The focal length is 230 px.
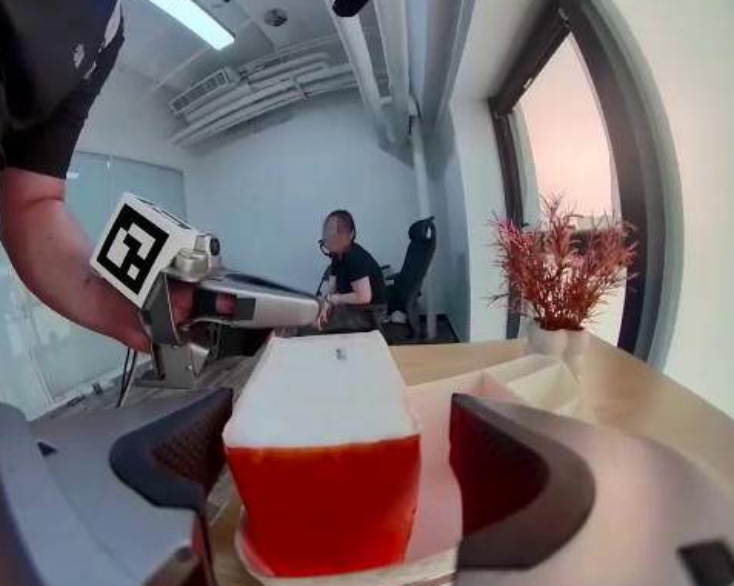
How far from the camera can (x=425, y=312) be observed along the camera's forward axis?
94.91 inches

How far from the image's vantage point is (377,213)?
2.453m

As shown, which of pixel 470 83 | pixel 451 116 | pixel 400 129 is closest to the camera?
pixel 470 83

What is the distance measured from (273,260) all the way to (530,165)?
261.2 cm

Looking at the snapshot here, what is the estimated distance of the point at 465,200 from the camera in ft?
4.390

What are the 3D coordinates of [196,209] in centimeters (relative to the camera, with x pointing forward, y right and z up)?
(253.6, -230.5, 113.4)

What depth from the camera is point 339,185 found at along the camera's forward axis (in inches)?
94.92

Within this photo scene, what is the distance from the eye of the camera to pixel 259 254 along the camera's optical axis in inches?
104.11

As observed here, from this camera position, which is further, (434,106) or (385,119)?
(385,119)

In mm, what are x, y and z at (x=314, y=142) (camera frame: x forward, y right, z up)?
(2310, -564, 1733)

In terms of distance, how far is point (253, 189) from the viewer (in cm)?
247.0

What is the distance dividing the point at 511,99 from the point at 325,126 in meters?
2.019

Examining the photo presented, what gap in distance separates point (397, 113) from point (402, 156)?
0.459m

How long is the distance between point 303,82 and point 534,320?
8.949 ft

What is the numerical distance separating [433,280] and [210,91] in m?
3.104

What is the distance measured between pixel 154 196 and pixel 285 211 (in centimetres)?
191.8

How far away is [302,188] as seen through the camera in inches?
96.04

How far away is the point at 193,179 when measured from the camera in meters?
2.455

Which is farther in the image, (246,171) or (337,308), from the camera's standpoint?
(246,171)

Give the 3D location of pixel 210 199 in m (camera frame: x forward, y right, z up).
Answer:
(2.506, -2.054, 1.247)

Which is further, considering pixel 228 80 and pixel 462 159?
pixel 228 80

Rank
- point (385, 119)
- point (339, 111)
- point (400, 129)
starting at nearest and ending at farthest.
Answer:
1. point (385, 119)
2. point (400, 129)
3. point (339, 111)

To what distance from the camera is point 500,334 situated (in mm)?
1534
